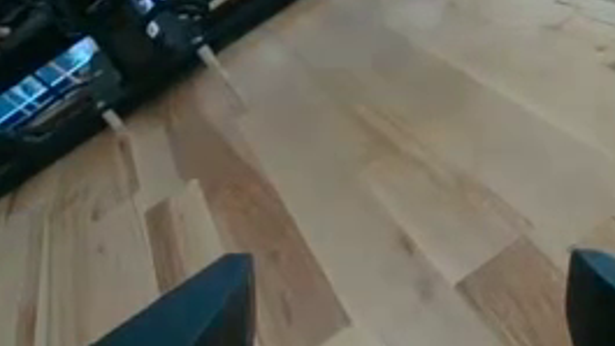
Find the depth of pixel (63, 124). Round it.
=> About 73 cm
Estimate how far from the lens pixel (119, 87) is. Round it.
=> About 73 cm
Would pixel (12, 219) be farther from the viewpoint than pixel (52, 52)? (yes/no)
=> No
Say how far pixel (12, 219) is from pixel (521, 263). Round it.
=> About 50 cm
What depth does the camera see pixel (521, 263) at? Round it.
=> About 31 cm
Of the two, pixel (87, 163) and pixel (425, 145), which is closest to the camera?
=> Pixel (425, 145)
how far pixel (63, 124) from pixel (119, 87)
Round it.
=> About 6 cm
